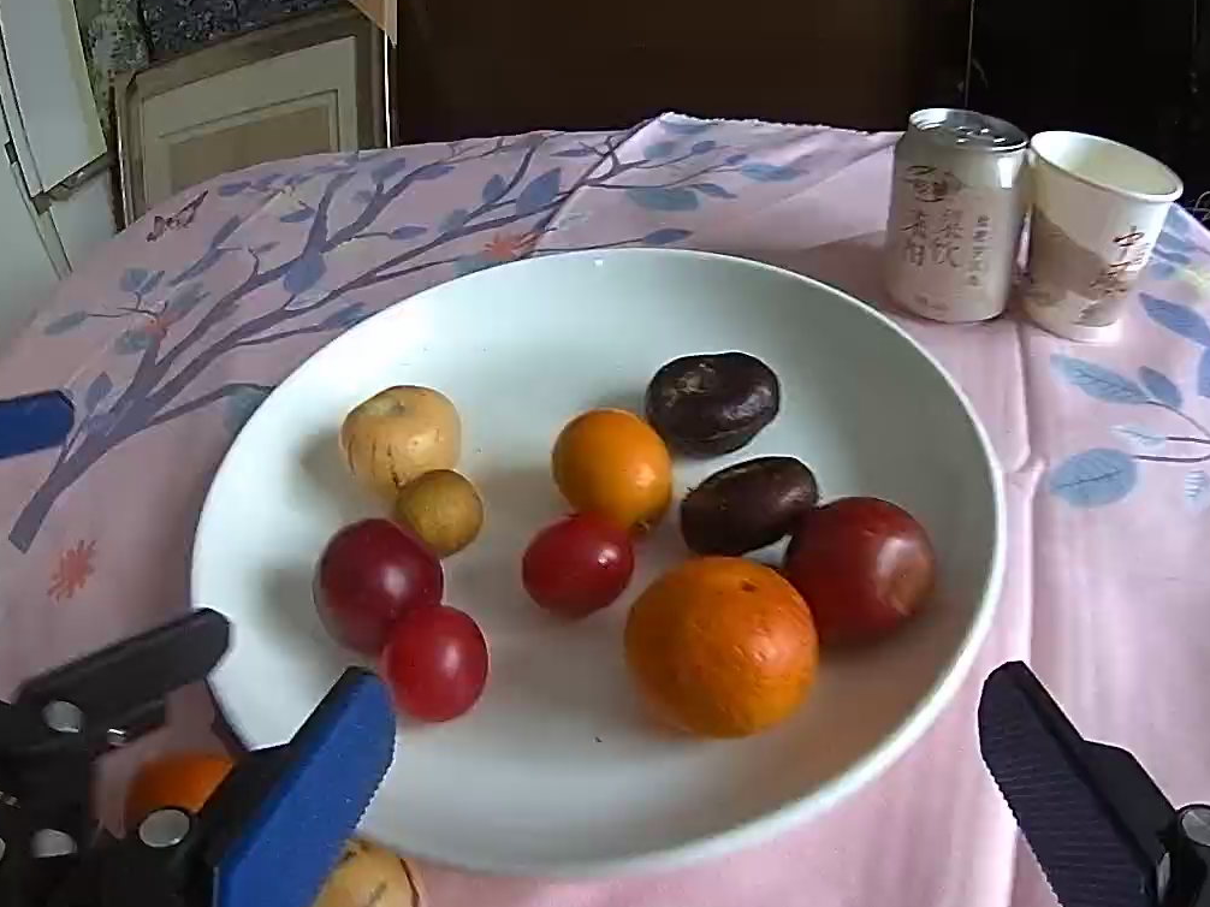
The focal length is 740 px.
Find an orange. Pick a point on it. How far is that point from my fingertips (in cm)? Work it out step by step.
Where the fingertips would meet: pixel (695, 669), depth: about 12.9 cm
Orange: pixel (721, 641), depth: about 16.2 cm
Forward = object depth - fingertip depth = 16.2 - 12.9 = 3.3 cm
Right of the fingertips: about 0.6 cm
Down from the fingertips: about 0.3 cm
Straight-line distance = sqrt(forward^2 + right^2 + down^2) = sqrt(3.3^2 + 0.6^2 + 0.3^2) = 3.4 cm
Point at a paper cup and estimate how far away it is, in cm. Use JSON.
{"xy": [1102, 201], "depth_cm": 26.1}
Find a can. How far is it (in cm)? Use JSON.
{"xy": [955, 223], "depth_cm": 29.4}
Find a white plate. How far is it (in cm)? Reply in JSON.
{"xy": [553, 777], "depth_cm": 17.6}
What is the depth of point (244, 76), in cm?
97.7
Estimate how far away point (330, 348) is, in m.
0.271
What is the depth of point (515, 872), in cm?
13.2
